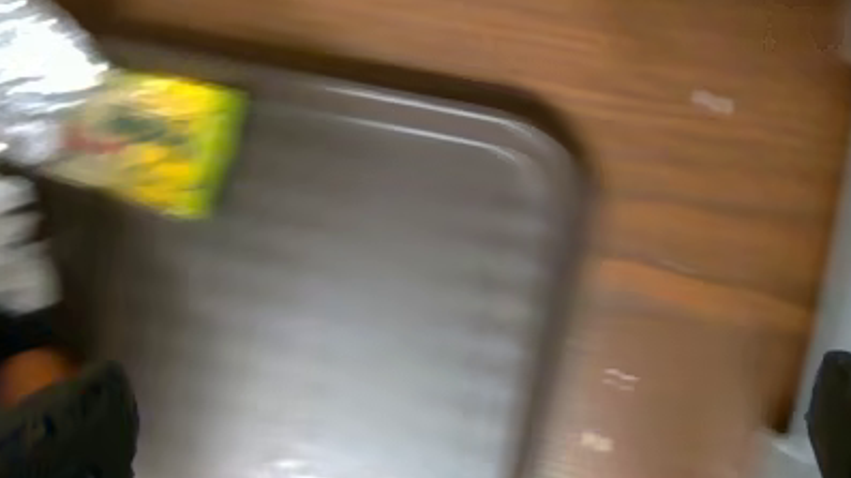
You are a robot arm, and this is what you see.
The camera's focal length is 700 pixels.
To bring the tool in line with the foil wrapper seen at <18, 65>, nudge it left.
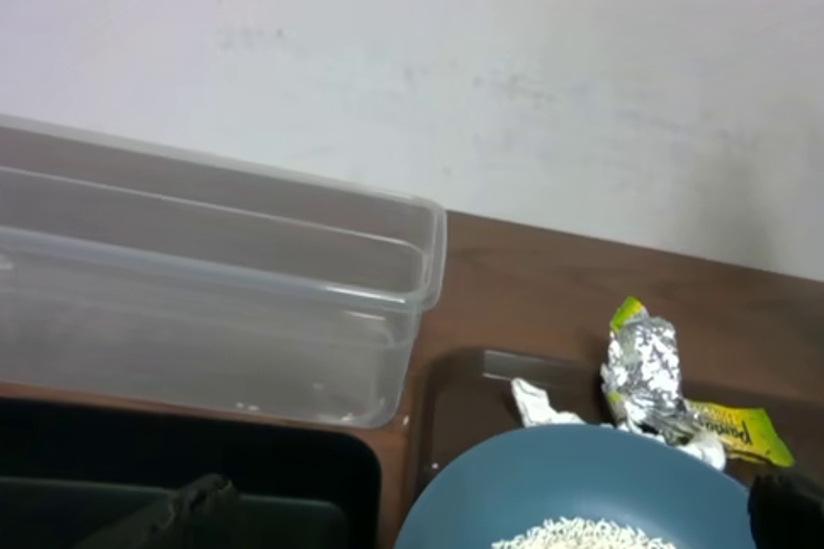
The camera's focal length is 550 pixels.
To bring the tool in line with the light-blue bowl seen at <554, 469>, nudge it right.
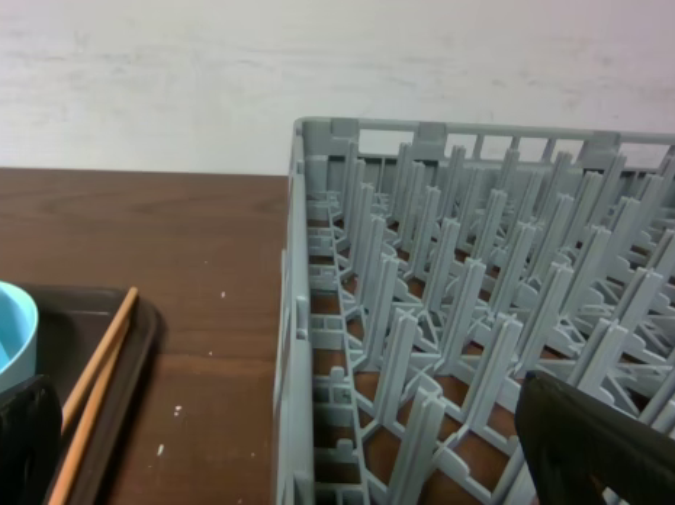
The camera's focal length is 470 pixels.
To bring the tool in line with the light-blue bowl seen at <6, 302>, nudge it left.
